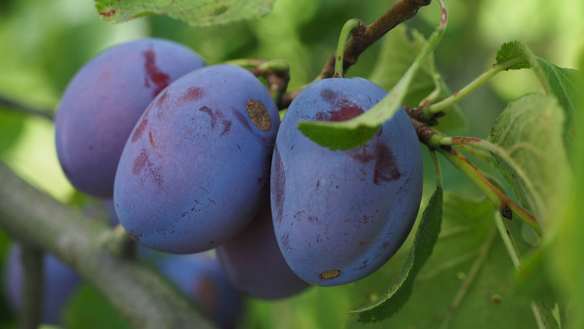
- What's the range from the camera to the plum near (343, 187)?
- ~17.0 cm.
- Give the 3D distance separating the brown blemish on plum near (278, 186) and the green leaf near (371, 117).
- ~3.9 cm.
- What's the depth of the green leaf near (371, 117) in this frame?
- ~14.8 cm.
